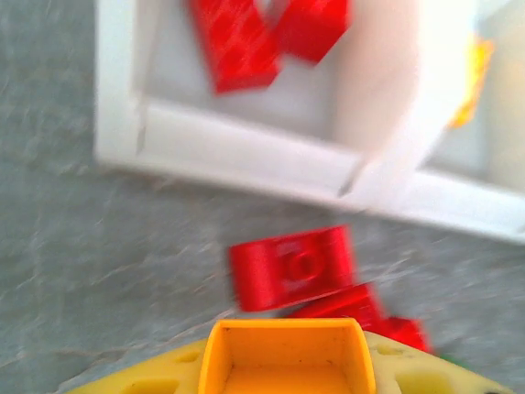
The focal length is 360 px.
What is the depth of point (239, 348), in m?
0.081
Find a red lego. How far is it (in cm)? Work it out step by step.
Location: (239, 45)
Opposite edges: (204, 50), (269, 29)
Size in the image = √((269 - 204)² + (50 - 29)²) = 68 px
Physical size ≈ 3.5 cm
Distance from the camera = focal length · physical size / size in the image = 360 · 3.5 / 68 = 18.5 cm
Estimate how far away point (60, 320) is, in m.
0.148
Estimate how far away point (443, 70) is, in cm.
13.7
